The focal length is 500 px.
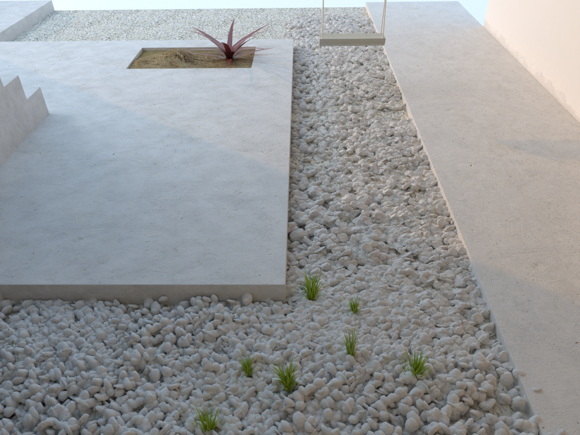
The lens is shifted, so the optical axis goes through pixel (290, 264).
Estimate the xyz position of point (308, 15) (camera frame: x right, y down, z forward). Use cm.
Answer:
(21, -282, 566)

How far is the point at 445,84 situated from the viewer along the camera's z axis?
3859mm

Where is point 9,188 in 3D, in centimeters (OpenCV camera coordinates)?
(-149, -40, 265)

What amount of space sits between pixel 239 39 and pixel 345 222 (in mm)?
3305

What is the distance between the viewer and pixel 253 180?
8.81 feet

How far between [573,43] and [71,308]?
3534 mm

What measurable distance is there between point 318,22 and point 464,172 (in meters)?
3.32

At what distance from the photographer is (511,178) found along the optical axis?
2780 mm

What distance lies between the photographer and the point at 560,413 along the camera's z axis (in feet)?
5.37

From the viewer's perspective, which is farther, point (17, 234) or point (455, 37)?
point (455, 37)

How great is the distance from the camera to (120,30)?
208 inches

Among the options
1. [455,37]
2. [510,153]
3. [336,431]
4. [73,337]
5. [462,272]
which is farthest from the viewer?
[455,37]

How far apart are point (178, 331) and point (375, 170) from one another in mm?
1590

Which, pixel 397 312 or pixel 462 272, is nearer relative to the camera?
pixel 397 312

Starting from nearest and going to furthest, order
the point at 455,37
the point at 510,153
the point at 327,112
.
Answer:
the point at 510,153 < the point at 327,112 < the point at 455,37

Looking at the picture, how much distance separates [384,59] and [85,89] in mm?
2502

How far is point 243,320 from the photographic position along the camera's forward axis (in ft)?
6.50

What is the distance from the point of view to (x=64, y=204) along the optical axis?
2.53m

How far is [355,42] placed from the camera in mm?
3528

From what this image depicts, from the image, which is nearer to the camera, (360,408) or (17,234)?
(360,408)

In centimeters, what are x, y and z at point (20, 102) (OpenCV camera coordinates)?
(-164, -99, 305)

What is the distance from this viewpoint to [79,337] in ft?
6.35

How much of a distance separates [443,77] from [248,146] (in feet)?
6.33
